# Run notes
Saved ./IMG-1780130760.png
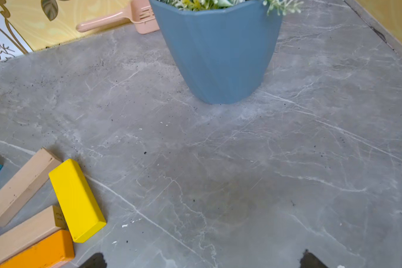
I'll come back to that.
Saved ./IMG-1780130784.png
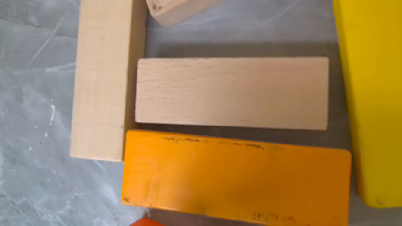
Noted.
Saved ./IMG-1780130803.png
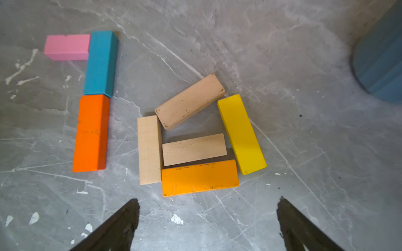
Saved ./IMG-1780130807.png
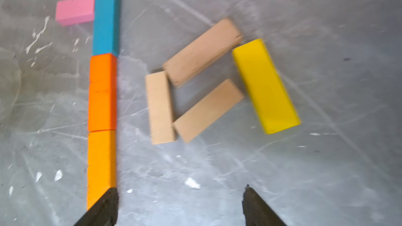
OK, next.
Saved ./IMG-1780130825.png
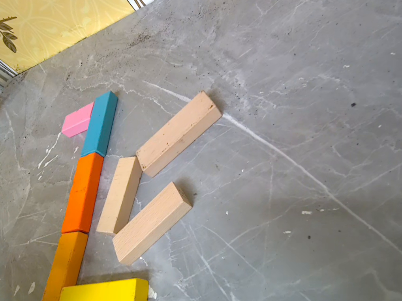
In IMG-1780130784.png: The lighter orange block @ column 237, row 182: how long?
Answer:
Around 3 in.
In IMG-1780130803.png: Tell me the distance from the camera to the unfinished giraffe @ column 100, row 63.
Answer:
Around 8 in.
